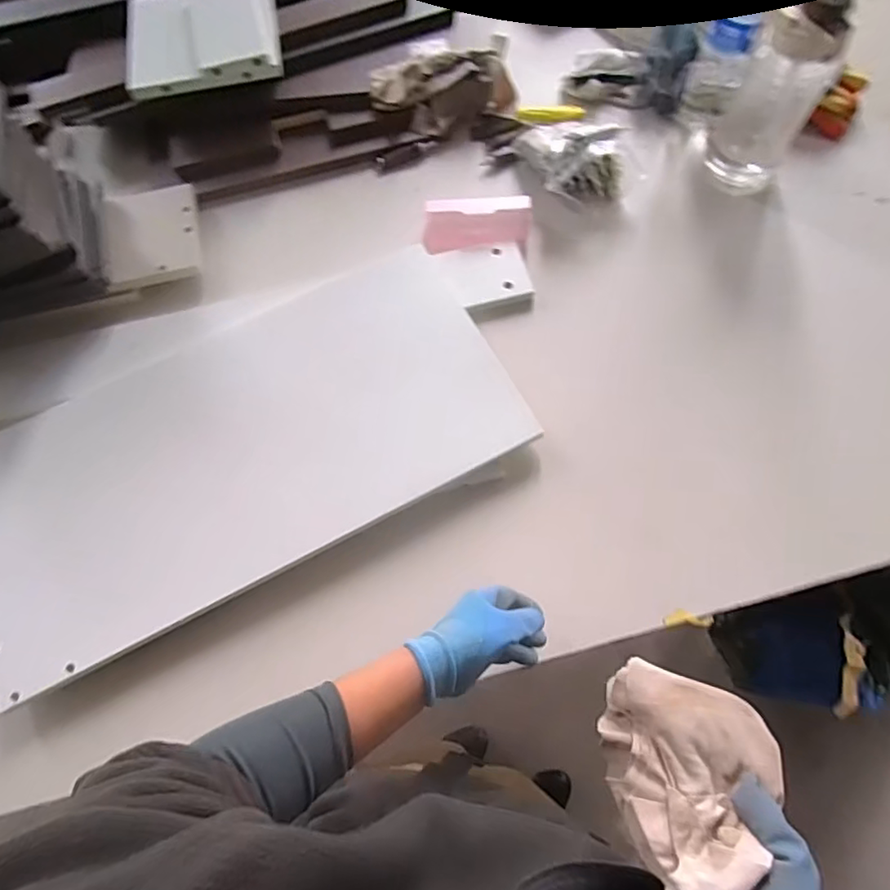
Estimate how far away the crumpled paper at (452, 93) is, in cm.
88.3
